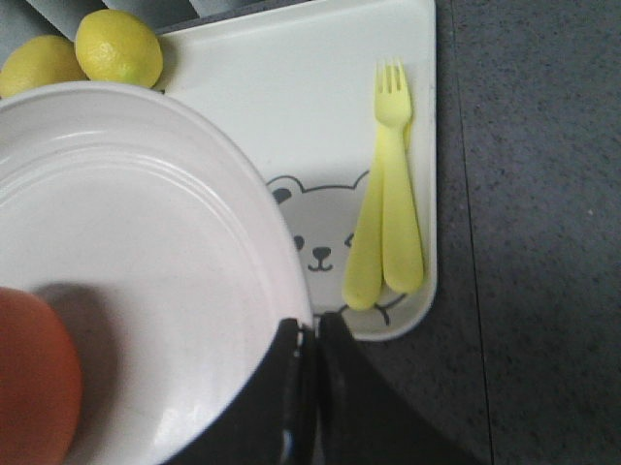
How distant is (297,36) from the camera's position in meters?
0.392

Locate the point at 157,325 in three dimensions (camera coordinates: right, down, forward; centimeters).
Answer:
(-4.9, 3.4, 15.6)

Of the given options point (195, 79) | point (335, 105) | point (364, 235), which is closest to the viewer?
point (364, 235)

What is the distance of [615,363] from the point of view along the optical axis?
0.729 ft

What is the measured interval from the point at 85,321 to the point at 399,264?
0.165 metres

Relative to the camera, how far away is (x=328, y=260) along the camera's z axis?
295mm

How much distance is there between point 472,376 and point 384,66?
0.214 metres

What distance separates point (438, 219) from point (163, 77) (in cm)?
28.0

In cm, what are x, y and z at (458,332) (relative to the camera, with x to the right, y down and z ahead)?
(8.0, 5.9, 25.3)

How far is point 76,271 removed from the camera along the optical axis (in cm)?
16.7

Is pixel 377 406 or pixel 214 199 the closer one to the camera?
pixel 377 406

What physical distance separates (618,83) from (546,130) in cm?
5.0

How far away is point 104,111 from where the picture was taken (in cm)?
16.1

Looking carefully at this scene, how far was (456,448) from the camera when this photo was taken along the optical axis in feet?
0.210

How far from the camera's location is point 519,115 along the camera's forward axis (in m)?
0.297

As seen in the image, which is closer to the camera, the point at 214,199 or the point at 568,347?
the point at 214,199

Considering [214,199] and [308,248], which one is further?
[308,248]

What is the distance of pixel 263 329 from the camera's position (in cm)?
14.3

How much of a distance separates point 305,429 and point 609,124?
0.269 meters

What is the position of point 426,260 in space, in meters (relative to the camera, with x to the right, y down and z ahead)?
(0.066, 0.021, 0.264)

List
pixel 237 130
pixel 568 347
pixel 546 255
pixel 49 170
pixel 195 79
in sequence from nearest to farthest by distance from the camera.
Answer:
pixel 49 170 < pixel 568 347 < pixel 546 255 < pixel 237 130 < pixel 195 79

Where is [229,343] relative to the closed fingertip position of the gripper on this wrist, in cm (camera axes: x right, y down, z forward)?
(-2.7, 0.6, 3.2)

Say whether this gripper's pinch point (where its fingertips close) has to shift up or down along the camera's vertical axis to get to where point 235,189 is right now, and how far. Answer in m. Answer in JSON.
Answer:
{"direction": "up", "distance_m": 0.042}

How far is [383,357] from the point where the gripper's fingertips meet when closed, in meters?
0.155

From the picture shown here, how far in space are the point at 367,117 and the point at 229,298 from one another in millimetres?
216

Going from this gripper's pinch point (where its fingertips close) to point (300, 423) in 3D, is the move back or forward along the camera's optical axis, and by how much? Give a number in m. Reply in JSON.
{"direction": "back", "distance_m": 0.038}

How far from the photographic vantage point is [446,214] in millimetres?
283
